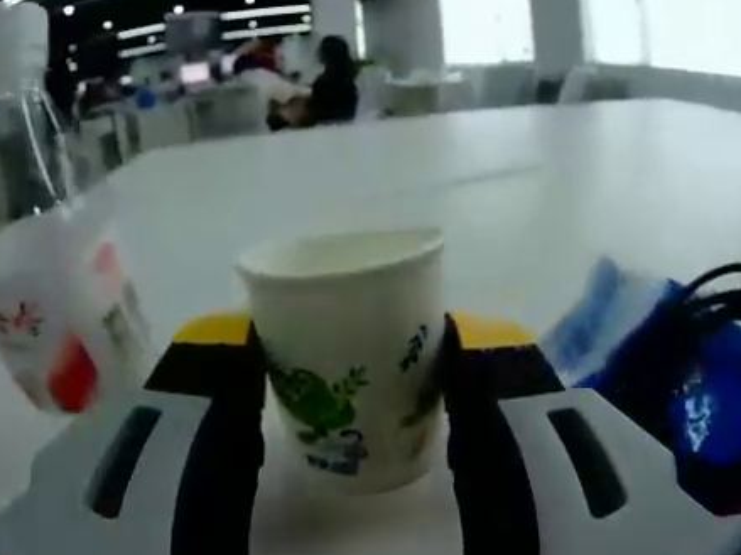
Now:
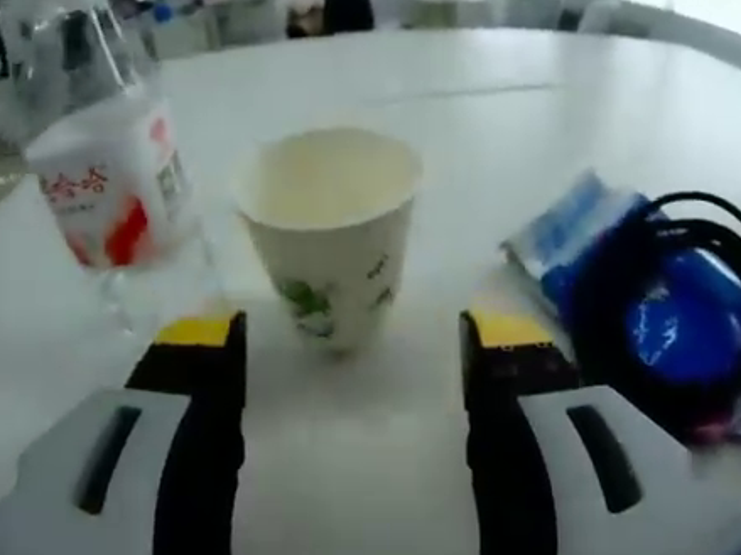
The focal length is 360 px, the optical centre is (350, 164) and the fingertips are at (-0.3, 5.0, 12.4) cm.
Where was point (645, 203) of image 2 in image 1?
[678, 288]
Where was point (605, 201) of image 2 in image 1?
[627, 290]
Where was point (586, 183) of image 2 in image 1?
[602, 272]
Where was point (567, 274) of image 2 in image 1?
[600, 379]
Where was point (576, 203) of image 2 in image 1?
[594, 297]
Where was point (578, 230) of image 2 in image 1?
[604, 329]
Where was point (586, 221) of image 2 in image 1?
[613, 317]
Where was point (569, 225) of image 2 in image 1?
[593, 324]
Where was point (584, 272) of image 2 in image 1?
[618, 372]
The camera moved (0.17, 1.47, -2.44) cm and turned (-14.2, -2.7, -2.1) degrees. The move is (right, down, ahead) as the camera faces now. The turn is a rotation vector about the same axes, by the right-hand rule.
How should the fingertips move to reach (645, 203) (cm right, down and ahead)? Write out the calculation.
Match in image 1: (678, 288)
Lens distortion: too large to triangulate
Depth ≈ 13.1 cm
Right of the camera ≈ 14.5 cm
Down from the camera ≈ 1.9 cm
From the fingertips = (right, down, depth) - fingertips = (14.5, 1.9, 13.1) - (-0.3, 5.0, 12.4) = (14.8, -3.1, 0.7) cm
Between the fingers? no
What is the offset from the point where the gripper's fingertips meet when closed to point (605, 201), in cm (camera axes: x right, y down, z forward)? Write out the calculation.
Match in image 1: (627, 290)
Lens distortion: too large to triangulate
Depth ≈ 18.3 cm
Right of the camera ≈ 16.0 cm
Down from the camera ≈ 2.4 cm
From the fingertips = (right, down, depth) - fingertips = (16.0, 2.4, 18.3) - (-0.3, 5.0, 12.4) = (16.3, -2.6, 5.9) cm
Between the fingers? no
